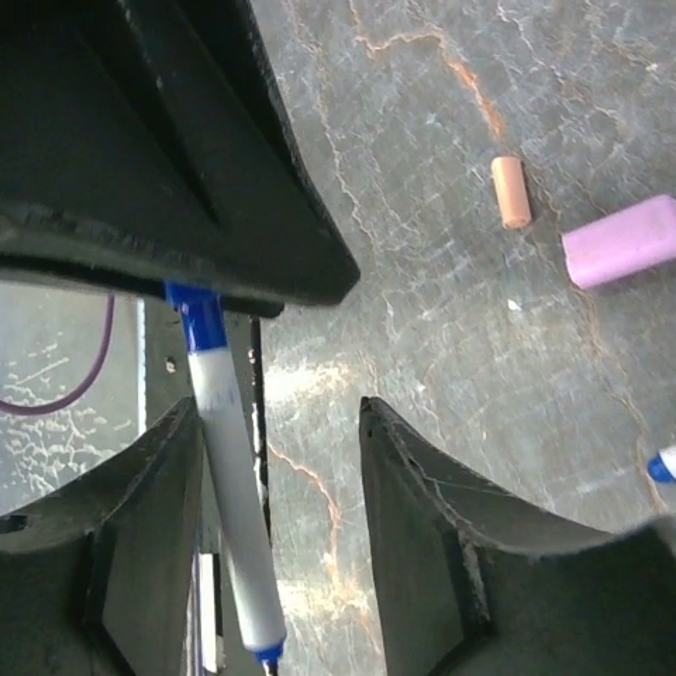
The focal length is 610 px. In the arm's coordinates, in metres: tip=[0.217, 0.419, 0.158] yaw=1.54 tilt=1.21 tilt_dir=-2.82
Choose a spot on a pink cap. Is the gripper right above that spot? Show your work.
Pink cap: at (626, 240)
Spot straight below the gripper: (522, 427)
Gap right in the picture ≈ 0.051 m
Gap up in the picture ≈ 0.065 m
Picture right, in the arm's axes = (cos(yaw), sin(yaw)) = (cos(1.54), sin(1.54)) = (0.031, 1.000)
Picture up, in the arm's axes = (-sin(yaw), cos(yaw)) = (-1.000, 0.031)
Move = gap right · picture right + gap up · picture up = 0.051 · (0.031, 1.000) + 0.065 · (-1.000, 0.031) = (-0.063, 0.053) m
Target = tip + move = (0.217, 0.419) + (-0.063, 0.053) = (0.154, 0.472) m
Distance to move = √((-0.063)² + 0.053²) = 0.082 m
Lined up (within 0.02 m)? 0.082 ≥ 0.02, so no
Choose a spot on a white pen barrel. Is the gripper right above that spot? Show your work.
White pen barrel: at (233, 479)
Spot straight below the gripper: (522, 427)
Gap right in the picture ≈ 0.004 m
Gap up in the picture ≈ -0.017 m
Picture right, in the arm's axes = (cos(yaw), sin(yaw)) = (cos(1.54), sin(1.54)) = (0.031, 1.000)
Picture up, in the arm's axes = (-sin(yaw), cos(yaw)) = (-1.000, 0.031)
Move = gap right · picture right + gap up · picture up = 0.004 · (0.031, 1.000) + (-0.017) · (-1.000, 0.031) = (0.017, 0.003) m
Target = tip + move = (0.217, 0.419) + (0.017, 0.003) = (0.234, 0.422) m
Distance to move = √(0.017² + 0.003²) = 0.017 m
Lined up (within 0.02 m)? 0.017 < 0.02, so yes
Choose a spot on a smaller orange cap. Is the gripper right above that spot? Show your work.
Smaller orange cap: at (510, 192)
Spot straight below the gripper: (522, 427)
Gap right in the picture ≈ 0.006 m
Gap up in the picture ≈ 0.101 m
Picture right, in the arm's axes = (cos(yaw), sin(yaw)) = (cos(1.54), sin(1.54)) = (0.031, 1.000)
Picture up, in the arm's axes = (-sin(yaw), cos(yaw)) = (-1.000, 0.031)
Move = gap right · picture right + gap up · picture up = 0.006 · (0.031, 1.000) + 0.101 · (-1.000, 0.031) = (-0.101, 0.009) m
Target = tip + move = (0.217, 0.419) + (-0.101, 0.009) = (0.116, 0.428) m
Distance to move = √((-0.101)² + 0.009²) = 0.101 m
Lined up (within 0.02 m)? 0.101 ≥ 0.02, so no
